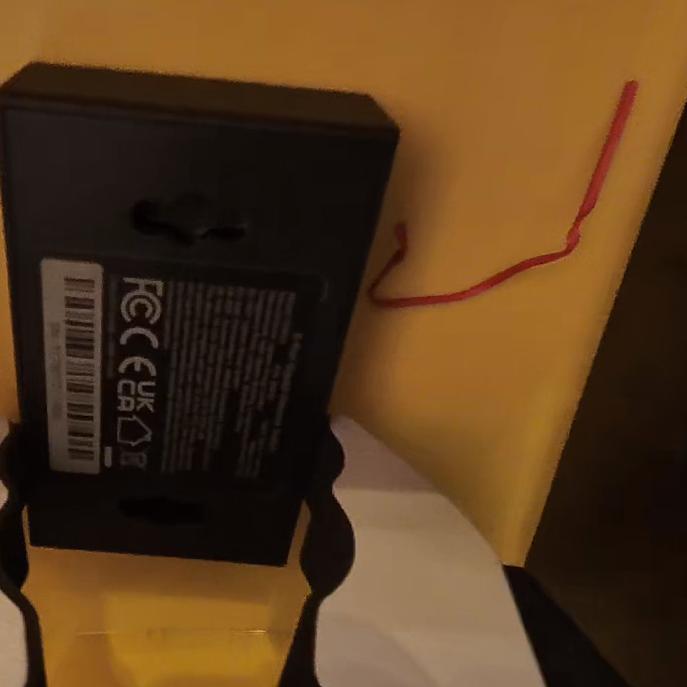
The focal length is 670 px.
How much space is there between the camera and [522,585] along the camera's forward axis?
9.2 cm

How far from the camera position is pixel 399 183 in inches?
4.94

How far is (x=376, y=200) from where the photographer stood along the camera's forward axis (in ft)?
0.334

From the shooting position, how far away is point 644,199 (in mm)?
135

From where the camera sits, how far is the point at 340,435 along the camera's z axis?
0.120 metres

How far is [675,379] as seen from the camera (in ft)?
0.392

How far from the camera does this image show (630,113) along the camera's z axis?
0.128 m

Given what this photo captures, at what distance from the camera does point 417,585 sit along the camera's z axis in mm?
88
